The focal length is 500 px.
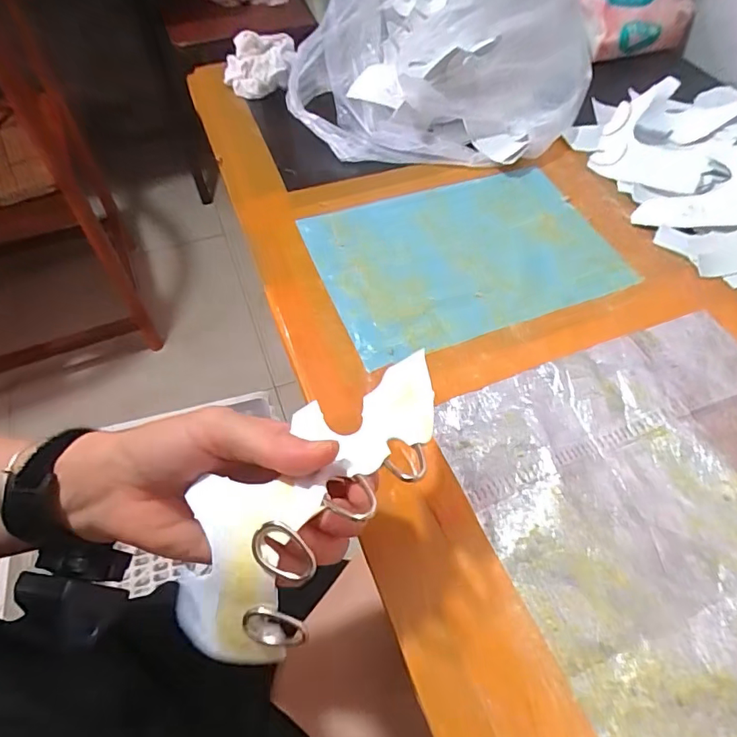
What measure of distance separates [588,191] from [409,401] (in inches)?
14.61

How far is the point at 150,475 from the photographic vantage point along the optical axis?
23.1cm

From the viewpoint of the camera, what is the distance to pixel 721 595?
27.3 cm

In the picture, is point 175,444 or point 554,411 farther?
point 554,411

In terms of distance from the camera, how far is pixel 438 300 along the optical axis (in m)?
0.395

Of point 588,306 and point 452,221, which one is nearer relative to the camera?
point 588,306

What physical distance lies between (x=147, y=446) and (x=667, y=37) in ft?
2.661

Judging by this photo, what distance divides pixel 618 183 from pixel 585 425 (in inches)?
11.51

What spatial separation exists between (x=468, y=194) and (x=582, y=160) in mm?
138

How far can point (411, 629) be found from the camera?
10.45 inches

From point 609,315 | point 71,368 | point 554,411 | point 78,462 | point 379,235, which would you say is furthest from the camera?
point 71,368

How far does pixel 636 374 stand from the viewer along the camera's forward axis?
352mm

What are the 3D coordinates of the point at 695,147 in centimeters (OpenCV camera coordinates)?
(32.0, -21.6, 49.3)

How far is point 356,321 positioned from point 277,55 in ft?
1.134

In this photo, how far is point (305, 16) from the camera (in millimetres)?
1217

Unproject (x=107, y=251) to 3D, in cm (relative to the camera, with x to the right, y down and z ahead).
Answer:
(-50.5, -22.7, 97.7)

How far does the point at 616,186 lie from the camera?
502 millimetres

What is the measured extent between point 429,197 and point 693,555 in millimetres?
349

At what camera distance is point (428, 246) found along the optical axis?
434mm

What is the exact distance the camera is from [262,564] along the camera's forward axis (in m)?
0.205

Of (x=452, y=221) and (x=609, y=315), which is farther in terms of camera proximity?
(x=452, y=221)

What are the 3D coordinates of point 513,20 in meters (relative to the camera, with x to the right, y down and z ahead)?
(0.153, -0.369, 0.534)

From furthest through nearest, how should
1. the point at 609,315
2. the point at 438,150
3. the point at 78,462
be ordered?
the point at 438,150 > the point at 609,315 > the point at 78,462
